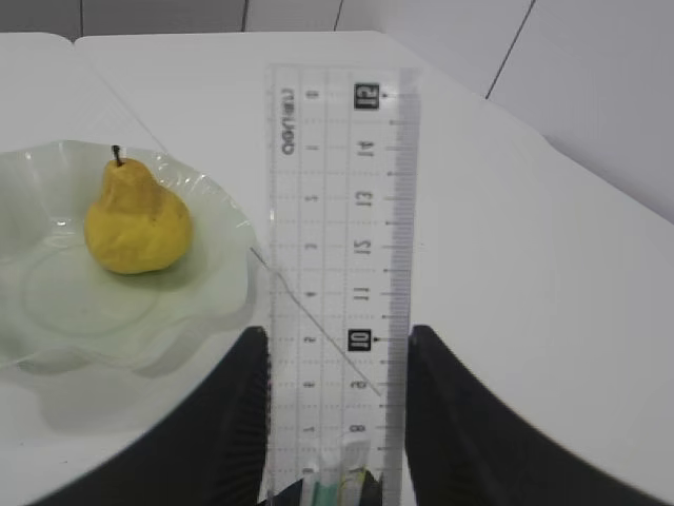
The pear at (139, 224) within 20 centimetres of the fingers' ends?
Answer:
No.
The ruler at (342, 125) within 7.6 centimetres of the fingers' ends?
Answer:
Yes.
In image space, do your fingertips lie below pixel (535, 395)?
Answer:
No.
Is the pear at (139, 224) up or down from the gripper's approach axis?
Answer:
Down.
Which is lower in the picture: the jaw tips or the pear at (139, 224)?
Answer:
The jaw tips.
